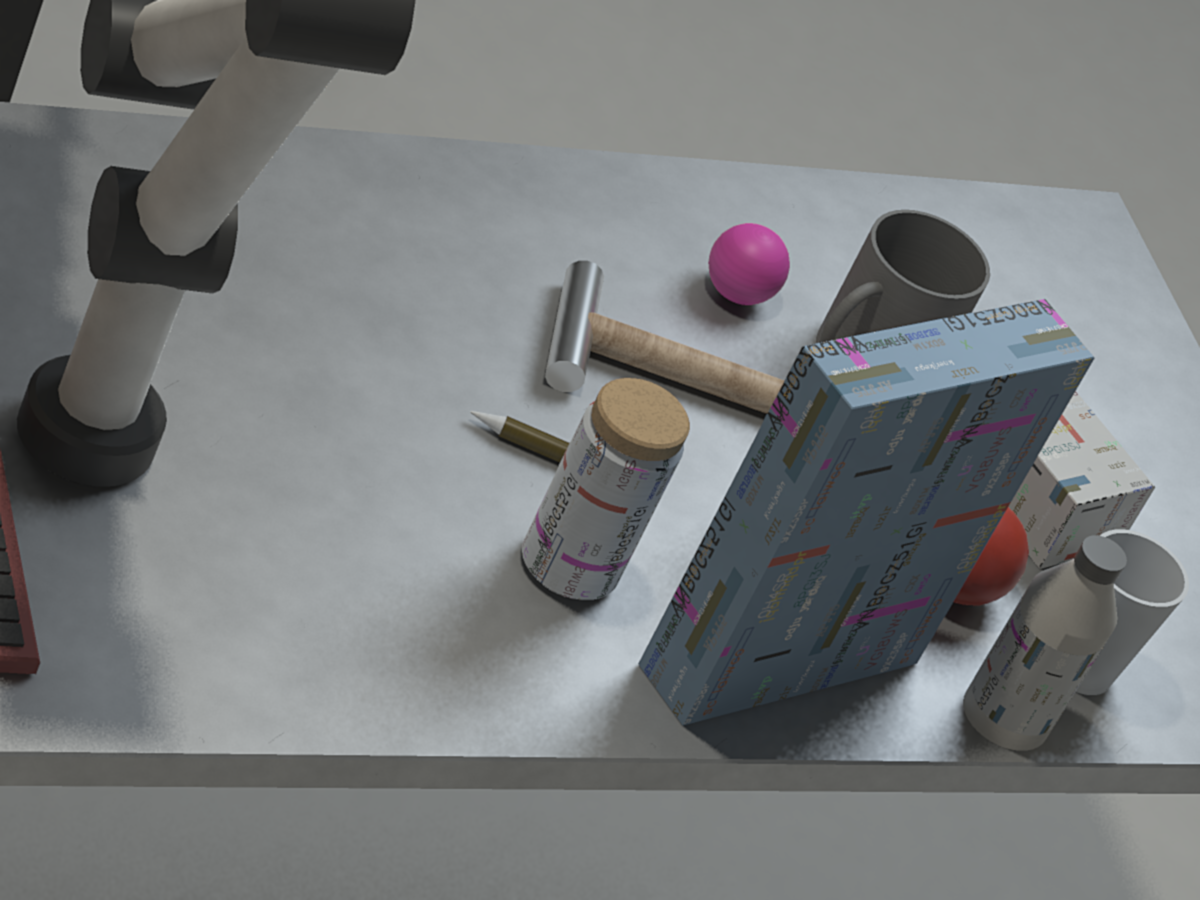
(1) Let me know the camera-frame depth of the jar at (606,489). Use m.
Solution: ~2.54 metres
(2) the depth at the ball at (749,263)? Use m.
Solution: ~2.85 metres
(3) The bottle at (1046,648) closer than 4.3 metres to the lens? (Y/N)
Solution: Y
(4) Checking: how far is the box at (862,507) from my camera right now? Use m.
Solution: ~2.48 metres
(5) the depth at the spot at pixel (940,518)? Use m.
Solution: ~2.55 metres
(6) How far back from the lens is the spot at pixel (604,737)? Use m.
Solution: ~2.53 metres
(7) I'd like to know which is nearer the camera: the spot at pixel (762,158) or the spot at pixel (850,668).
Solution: the spot at pixel (850,668)
